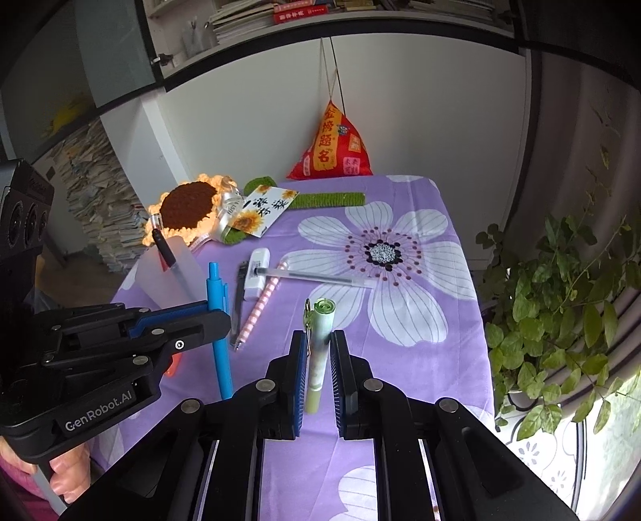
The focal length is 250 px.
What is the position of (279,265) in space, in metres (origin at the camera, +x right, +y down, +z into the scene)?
(-0.050, -0.010, 0.315)

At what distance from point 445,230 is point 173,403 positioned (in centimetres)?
41.1

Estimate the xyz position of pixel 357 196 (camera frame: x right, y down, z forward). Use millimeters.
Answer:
(63, -123, 376)

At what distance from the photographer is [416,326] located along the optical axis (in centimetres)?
23.2

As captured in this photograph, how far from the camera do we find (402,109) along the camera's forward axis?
49.2cm

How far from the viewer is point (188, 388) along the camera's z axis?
0.224 metres

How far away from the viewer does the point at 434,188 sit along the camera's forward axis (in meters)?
0.390

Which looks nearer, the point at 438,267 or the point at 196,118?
the point at 438,267

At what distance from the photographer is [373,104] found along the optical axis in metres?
0.497

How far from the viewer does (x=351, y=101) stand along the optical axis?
0.499 metres

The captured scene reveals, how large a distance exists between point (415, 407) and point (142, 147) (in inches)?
35.00

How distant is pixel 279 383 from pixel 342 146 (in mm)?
497

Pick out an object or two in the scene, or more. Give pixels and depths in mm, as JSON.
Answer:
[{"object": "pale green pen", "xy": [317, 357], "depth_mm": 124}]

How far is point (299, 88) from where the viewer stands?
19.14 inches

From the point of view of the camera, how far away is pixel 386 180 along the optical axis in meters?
0.427

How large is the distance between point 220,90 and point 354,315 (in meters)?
0.660

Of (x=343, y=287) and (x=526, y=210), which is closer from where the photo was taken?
(x=343, y=287)

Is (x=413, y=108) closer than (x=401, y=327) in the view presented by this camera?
No
